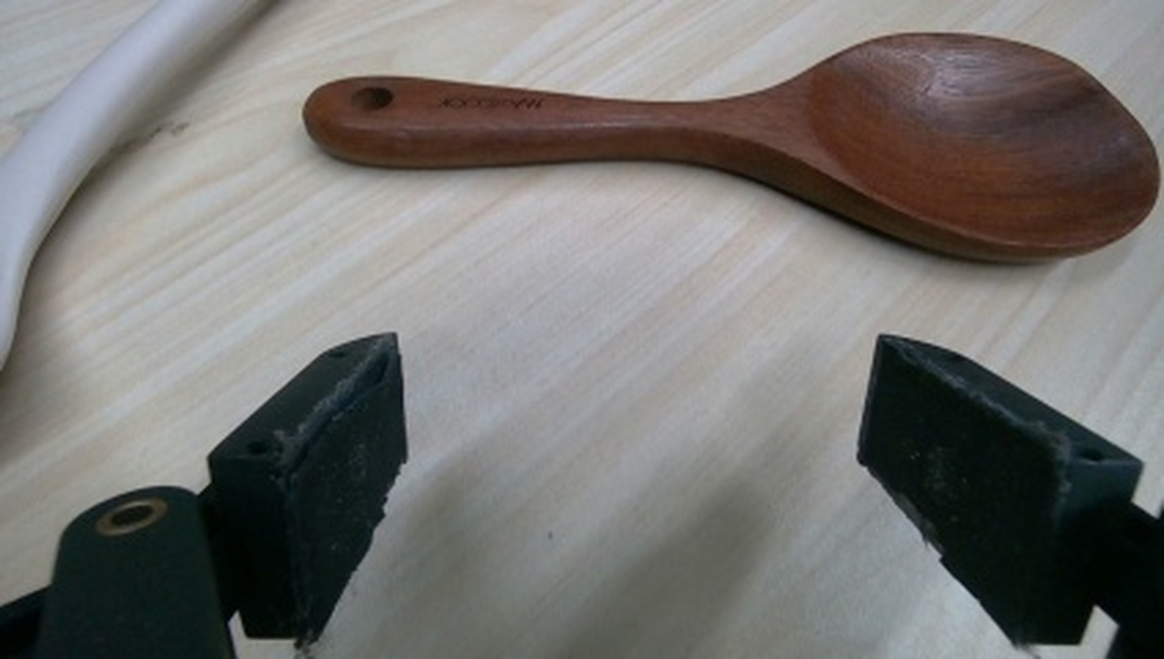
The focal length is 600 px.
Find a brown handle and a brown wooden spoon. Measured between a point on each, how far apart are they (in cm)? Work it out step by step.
Brown handle: at (393, 122), depth ≈ 14.6 cm
Brown wooden spoon: at (948, 135), depth ≈ 16.7 cm
Offset across the image ≈ 14.9 cm
Depth offset = 16.7 - 14.6 = 2.1 cm
Distance = √(offset across the image² + depth offset²) = √(14.9² + 2.1²) = 15.0 cm
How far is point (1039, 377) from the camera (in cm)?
13.8
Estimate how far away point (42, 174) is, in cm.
13.5
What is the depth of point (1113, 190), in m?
0.151
